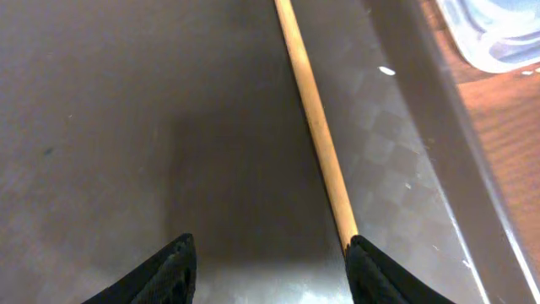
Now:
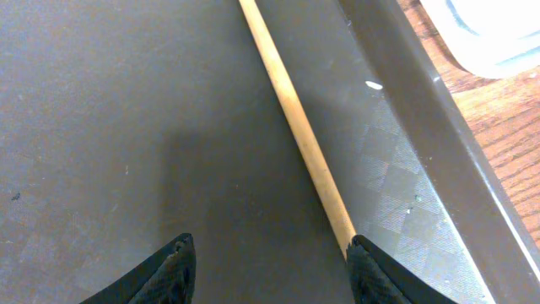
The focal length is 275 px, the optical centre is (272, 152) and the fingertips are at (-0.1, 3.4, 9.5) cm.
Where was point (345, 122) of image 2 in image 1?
[357, 103]
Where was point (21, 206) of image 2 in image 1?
[52, 160]
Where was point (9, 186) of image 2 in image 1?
[42, 141]
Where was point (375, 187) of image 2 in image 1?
[381, 162]
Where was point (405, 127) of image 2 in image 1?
[411, 111]
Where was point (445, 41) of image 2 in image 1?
[453, 35]
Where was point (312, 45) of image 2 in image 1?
[332, 28]
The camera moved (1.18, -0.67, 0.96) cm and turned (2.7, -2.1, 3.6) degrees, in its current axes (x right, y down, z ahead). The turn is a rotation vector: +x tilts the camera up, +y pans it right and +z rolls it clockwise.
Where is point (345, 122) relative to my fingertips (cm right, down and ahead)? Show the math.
In image 1: (357, 103)
Lens distortion: small
Without the rotation = (357, 103) rotated by (-2.7, 2.1, -3.6) degrees = (365, 110)
Disparity in x = 365 − 345 = 20 px
Pixels from centre = 365 − 272 = 93 px
Depth = (focal length × move right − pixels from centre × move ahead) ÷ disparity = (275 × 1.18 − 93 × 0.96) ÷ 20 = (324.5 − 89.28) ÷ 20 = 235.22 ÷ 20 = 11.8 cm
Right of the camera = (x − centre x) × depth ÷ focal length = (345 − 272) × 11.8 ÷ 275 = 3.1 cm
Down from the camera = (y − centre y) × depth ÷ focal length = (122 − 152) × 11.8 ÷ 275 = -1.3 cm
From the fingertips = (right, down, depth) − fingertips = (3.1, -1.3, 11.8) − (-0.1, 3.4, 9.5) = (3.2, -4.7, 2.3) cm
If I closed now, would that point be between the fingertips? no
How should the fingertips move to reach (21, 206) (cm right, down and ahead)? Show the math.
In image 1: (52, 160)
Lens distortion: small
Without the rotation = (52, 160) rotated by (-2.7, 2.1, -3.6) degrees = (69, 186)
Disparity in x = 69 − 21 = 48 px
Pixels from centre = 69 − 272 = -203 px
Depth = (focal length × move right − pixels from centre × move ahead) ÷ disparity = (275 × 1.18 − (-203) × 0.96) ÷ 48 = (324.5 − (-194.88)) ÷ 48 = 519.38 ÷ 48 = 10.8 cm
Right of the camera = (x − centre x) × depth ÷ focal length = (21 − 272) × 10.8 ÷ 275 = -9.9 cm
Down from the camera = (y − centre y) × depth ÷ focal length = (206 − 152) × 10.8 ÷ 275 = 2.1 cm
From the fingertips = (right, down, depth) − fingertips = (-9.9, 2.1, 10.8) − (-0.1, 3.4, 9.5) = (-9.8, -1.3, 1.3) cm
If I closed now, would that point be between the fingertips? no
